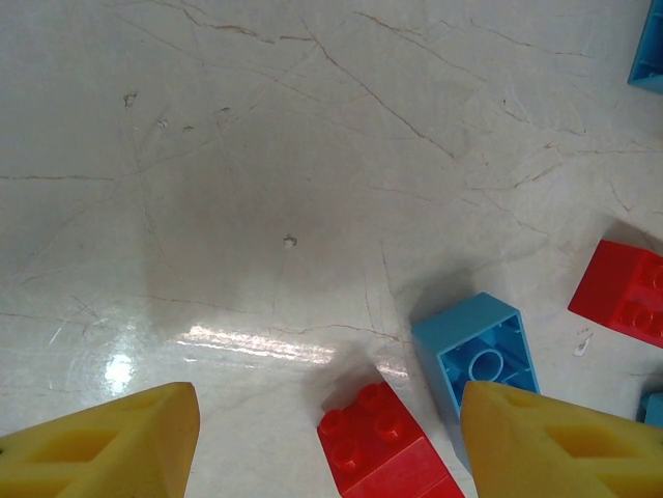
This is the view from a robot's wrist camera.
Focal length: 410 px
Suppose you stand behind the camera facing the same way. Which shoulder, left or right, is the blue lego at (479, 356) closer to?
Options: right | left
right

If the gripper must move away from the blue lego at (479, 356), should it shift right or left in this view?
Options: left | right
left

